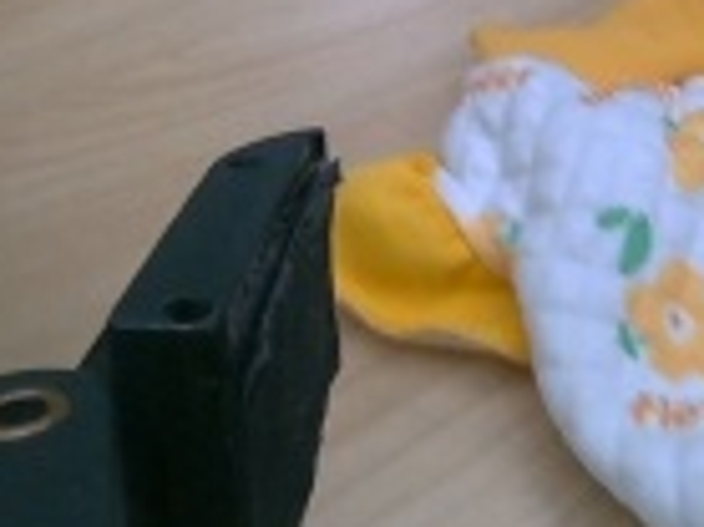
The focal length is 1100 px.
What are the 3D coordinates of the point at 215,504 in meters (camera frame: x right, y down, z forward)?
(-0.008, 0.014, 0.068)

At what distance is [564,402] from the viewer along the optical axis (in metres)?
0.21

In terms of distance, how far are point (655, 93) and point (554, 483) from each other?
10.0 cm

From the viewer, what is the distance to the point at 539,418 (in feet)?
0.76

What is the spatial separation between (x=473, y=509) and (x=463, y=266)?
0.168 feet

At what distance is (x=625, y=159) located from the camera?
242 millimetres

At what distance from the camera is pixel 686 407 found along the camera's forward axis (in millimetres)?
210

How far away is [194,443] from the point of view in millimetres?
67

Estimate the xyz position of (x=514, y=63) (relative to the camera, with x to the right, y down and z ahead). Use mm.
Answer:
(40, -49, 263)

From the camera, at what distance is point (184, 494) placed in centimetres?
6.8

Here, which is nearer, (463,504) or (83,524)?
(83,524)

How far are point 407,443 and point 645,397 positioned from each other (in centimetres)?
4.9

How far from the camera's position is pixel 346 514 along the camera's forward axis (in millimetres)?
221

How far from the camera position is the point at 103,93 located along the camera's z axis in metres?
0.29

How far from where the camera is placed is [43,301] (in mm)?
255

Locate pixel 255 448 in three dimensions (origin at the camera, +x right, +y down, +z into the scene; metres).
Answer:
(-0.006, 0.011, 0.069)

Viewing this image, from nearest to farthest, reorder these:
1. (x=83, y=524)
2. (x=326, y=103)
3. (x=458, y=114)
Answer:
1. (x=83, y=524)
2. (x=458, y=114)
3. (x=326, y=103)

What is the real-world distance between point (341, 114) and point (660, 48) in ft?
0.28

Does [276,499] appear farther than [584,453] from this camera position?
No

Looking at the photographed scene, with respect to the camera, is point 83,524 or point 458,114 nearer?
point 83,524

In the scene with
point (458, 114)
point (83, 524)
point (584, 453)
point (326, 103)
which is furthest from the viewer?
point (326, 103)

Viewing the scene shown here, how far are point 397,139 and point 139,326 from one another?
21.8 centimetres

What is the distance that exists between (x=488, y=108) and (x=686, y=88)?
0.05 meters
